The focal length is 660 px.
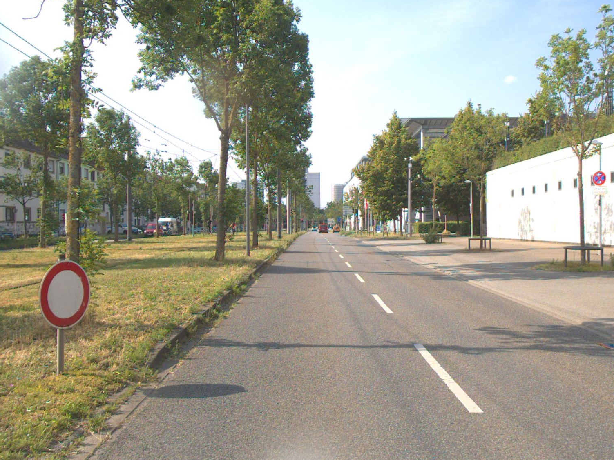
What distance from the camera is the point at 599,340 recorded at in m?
8.94

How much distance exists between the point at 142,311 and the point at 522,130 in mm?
59331

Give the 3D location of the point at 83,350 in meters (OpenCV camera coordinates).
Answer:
(-2.36, 1.21, 7.05)

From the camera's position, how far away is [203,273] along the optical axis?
16.9 metres

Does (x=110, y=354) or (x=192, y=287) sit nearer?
(x=110, y=354)

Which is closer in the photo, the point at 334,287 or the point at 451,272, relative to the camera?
the point at 334,287

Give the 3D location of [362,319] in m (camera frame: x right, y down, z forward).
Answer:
(0.90, 1.37, 10.60)

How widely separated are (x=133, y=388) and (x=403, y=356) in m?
3.22

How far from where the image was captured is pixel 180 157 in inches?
2903

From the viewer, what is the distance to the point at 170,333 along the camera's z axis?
817cm

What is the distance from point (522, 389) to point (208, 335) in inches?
172

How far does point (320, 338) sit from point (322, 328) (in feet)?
2.69

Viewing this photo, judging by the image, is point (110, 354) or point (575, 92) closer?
point (110, 354)

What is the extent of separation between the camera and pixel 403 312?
1149cm

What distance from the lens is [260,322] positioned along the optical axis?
397 inches

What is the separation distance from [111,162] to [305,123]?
55.2 feet

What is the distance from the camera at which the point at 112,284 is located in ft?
46.7

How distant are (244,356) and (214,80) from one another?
17.2 meters

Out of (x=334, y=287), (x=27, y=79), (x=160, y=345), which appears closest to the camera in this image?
(x=160, y=345)

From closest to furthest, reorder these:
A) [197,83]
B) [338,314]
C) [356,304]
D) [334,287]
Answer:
[338,314]
[356,304]
[334,287]
[197,83]

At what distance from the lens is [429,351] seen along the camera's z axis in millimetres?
7847

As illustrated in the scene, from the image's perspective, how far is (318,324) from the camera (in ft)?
32.4

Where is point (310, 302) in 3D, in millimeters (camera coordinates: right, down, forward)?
(74, 1331, 12666)
